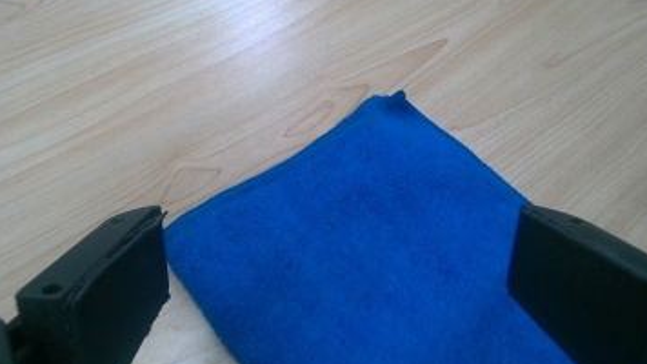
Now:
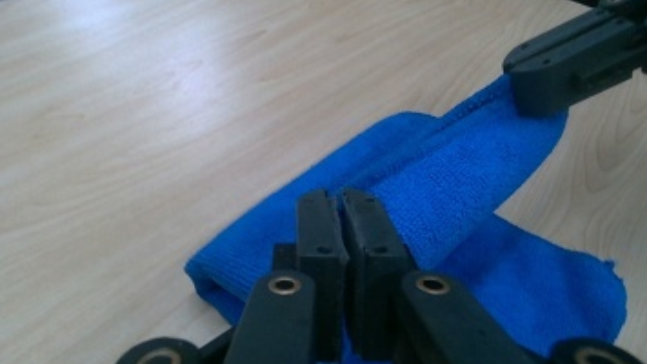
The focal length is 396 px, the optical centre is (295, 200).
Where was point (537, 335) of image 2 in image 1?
out of view
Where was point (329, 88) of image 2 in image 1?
[547, 151]
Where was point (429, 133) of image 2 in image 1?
moved
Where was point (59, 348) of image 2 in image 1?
out of view
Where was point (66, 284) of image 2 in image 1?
out of view
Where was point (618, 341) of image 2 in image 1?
out of view
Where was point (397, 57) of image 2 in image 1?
[633, 102]
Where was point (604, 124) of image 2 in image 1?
out of view
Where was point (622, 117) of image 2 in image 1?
out of view
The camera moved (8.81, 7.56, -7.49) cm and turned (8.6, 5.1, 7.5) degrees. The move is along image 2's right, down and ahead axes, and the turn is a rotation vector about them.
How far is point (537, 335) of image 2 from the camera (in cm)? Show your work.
In image 1: out of view, so can't triangulate
Depth ≈ 18.2 cm
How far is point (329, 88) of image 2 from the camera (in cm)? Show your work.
In image 1: (547, 151)
Lens distortion: small
Corrected for the turn = (547, 151) rotated by (-8.6, -5.1, -7.5) degrees = (493, 183)
Parallax in x = 493 - 329 = 164 px
Pixels from centre = 493 - 295 = 198 px
Depth = (focal length × move right - pixels from centre × move ahead) / parallax = (396 × 8.81 - 198 × (-7.49)) / 164 = (3488.76 - (-1483.02)) / 164 = 4971.78 / 164 = 30.3 cm
